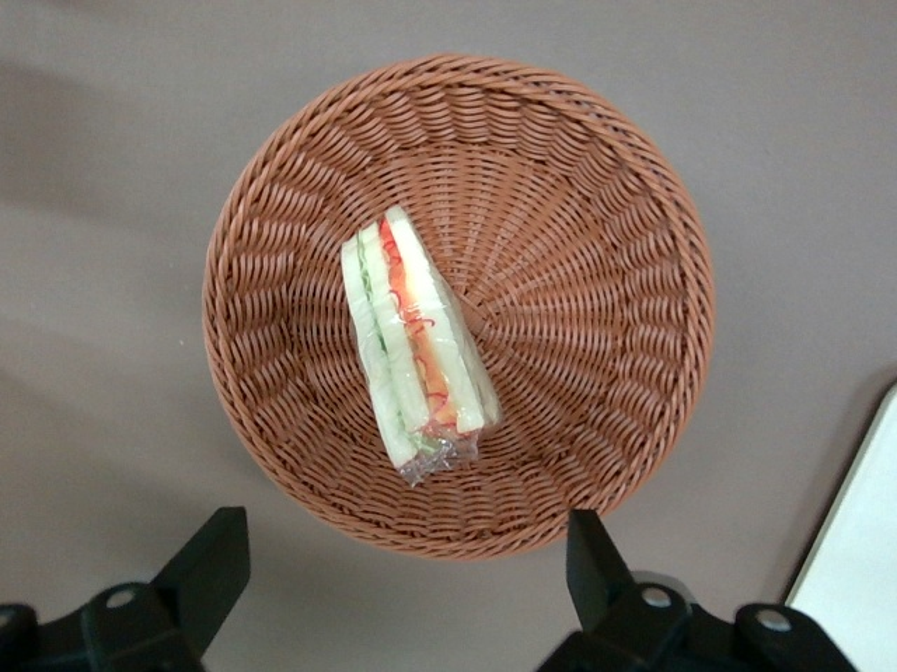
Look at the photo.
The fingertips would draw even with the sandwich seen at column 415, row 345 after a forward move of 10.8cm.
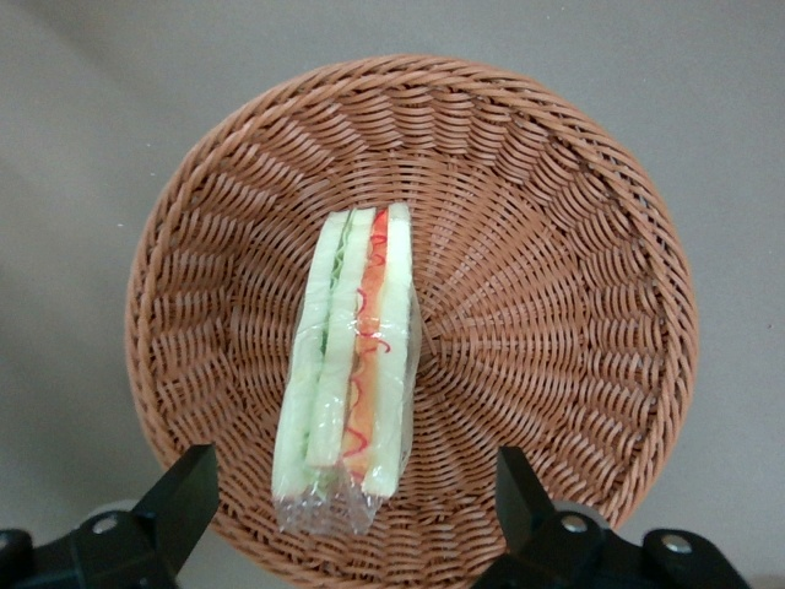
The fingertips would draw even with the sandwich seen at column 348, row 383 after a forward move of 3.2cm.
